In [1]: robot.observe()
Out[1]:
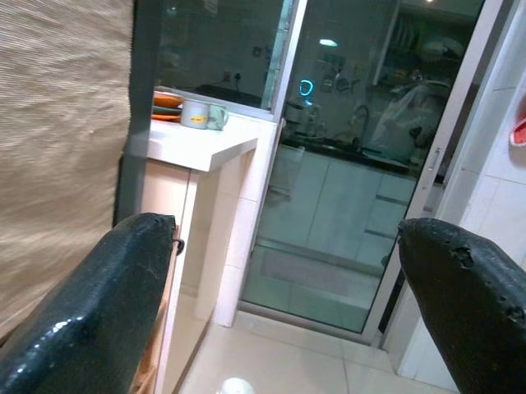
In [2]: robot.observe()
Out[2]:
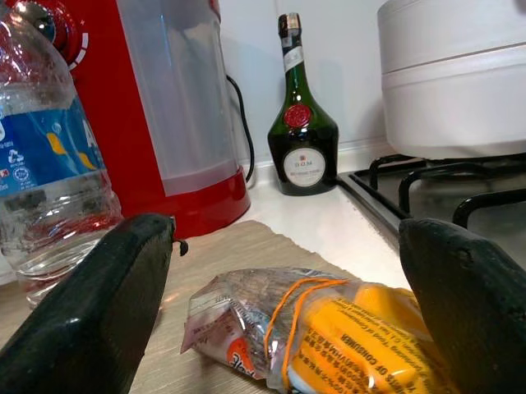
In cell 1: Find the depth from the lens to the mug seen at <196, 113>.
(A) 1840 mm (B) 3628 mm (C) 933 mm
(C) 933 mm

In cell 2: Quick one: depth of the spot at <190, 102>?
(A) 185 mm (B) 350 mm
(B) 350 mm

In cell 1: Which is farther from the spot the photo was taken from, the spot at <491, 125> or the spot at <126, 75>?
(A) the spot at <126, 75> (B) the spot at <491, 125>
(B) the spot at <491, 125>

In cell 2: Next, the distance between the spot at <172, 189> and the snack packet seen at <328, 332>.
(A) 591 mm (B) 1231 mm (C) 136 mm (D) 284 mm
(D) 284 mm

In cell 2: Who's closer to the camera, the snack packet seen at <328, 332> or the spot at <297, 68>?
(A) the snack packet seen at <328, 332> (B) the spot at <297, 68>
(A) the snack packet seen at <328, 332>

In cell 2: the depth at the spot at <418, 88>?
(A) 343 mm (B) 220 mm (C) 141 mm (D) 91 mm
(A) 343 mm

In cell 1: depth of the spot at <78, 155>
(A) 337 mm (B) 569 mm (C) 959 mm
(A) 337 mm

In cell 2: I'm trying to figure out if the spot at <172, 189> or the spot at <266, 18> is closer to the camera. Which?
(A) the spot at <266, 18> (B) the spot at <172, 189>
(B) the spot at <172, 189>

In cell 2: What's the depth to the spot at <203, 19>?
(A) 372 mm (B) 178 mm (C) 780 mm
(A) 372 mm

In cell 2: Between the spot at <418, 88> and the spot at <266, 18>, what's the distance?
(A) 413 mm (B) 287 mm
(B) 287 mm

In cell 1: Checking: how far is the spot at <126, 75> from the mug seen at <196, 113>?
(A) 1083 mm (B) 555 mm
(B) 555 mm

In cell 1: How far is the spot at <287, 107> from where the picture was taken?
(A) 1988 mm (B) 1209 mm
(B) 1209 mm

